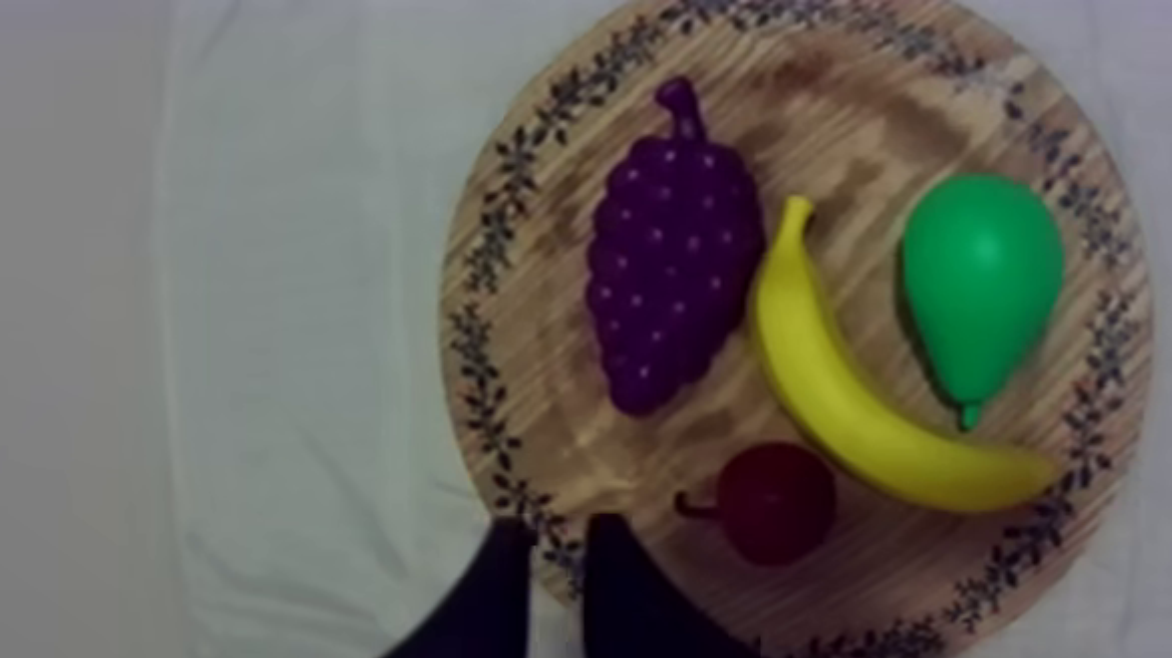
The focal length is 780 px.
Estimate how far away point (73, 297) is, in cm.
44.6
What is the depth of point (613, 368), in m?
0.328
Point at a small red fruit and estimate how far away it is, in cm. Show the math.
Location: (777, 502)
Opposite edges: (729, 538), (825, 463)
Size in pixels = sqrt((825 - 729)^2 + (538 - 463)^2) = 122 px
Real size ≈ 4.9 cm
Distance = focal length * real size / size in pixels = 780 * 4.9 / 122 = 31.3 cm
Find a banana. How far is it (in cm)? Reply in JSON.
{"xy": [845, 392], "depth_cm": 28.0}
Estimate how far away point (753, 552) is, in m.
0.295
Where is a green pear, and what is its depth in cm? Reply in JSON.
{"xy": [978, 271], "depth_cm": 23.2}
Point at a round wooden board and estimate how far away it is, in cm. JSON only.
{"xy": [865, 123], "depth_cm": 29.8}
